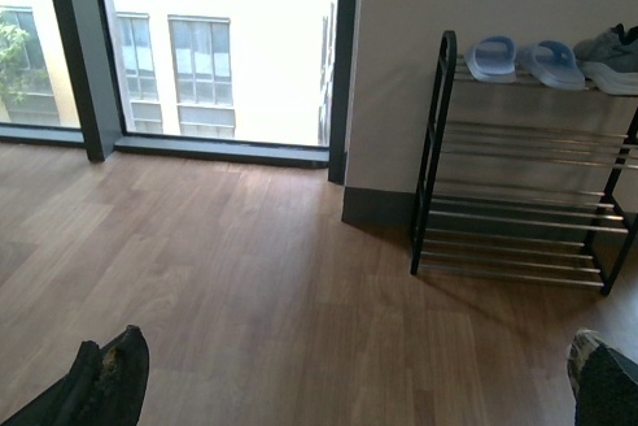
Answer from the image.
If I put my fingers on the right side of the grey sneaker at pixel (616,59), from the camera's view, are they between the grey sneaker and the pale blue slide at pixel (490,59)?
no
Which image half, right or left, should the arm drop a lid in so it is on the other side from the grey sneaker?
left
